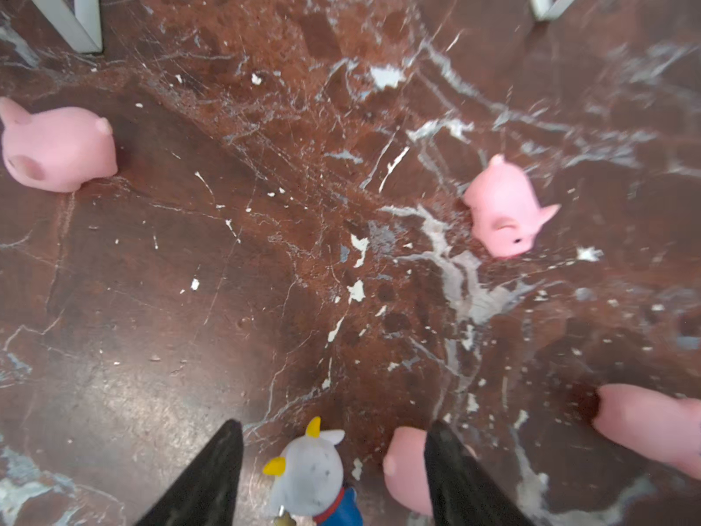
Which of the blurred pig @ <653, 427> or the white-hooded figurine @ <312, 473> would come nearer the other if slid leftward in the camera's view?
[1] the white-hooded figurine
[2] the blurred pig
2
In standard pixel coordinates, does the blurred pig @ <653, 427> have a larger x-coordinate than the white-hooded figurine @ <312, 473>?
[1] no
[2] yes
2
